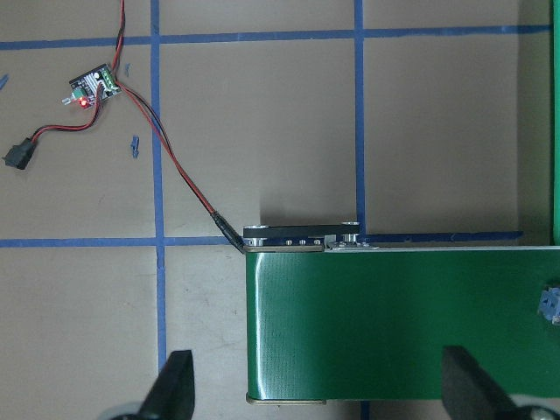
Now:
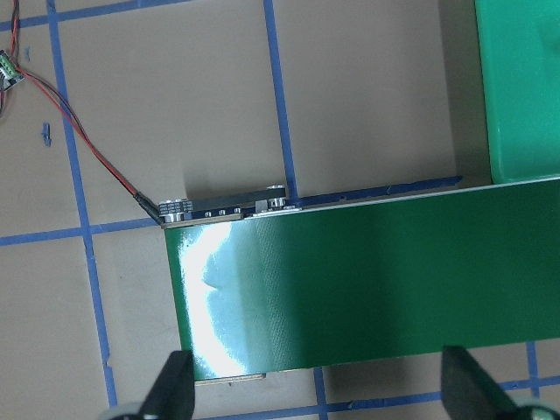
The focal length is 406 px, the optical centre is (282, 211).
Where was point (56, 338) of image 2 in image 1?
[116, 340]
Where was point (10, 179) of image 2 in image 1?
[94, 185]
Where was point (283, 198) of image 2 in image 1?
[356, 234]
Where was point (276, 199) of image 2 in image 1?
[350, 235]
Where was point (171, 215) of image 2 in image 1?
[254, 239]
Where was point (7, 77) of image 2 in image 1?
[106, 89]
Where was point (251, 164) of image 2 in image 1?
[325, 198]
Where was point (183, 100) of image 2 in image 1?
[268, 130]
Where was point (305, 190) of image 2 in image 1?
[374, 228]
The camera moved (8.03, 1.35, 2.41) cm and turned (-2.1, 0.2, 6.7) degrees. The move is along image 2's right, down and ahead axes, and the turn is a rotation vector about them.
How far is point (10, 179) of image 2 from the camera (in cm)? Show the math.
In image 1: (94, 185)
Lens distortion: small
Corrected for the turn = (94, 185) rotated by (2.1, -0.2, -6.7) degrees = (89, 192)
Shift in x = 89 − 10 = 79 px
Pixels from centre = 89 − 282 = -193 px
Depth = (focal length × move right − pixels from centre × move ahead) / shift = (406 × 8.03 − (-193) × 2.41) / 79 = (3260.18 − (-465.13)) / 79 = 3725.31 / 79 = 47.2 cm
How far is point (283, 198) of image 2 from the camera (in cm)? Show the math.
In image 1: (356, 234)
Lens distortion: small
Corrected for the turn = (356, 234) rotated by (2.1, -0.2, -6.7) degrees = (356, 210)
Shift in x = 356 − 283 = 73 px
Pixels from centre = 356 − 282 = 74 px
Depth = (focal length × move right − pixels from centre × move ahead) / shift = (406 × 8.03 − 74 × 2.41) / 73 = (3260.18 − 178.34) / 73 = 3081.84 / 73 = 42.2 cm
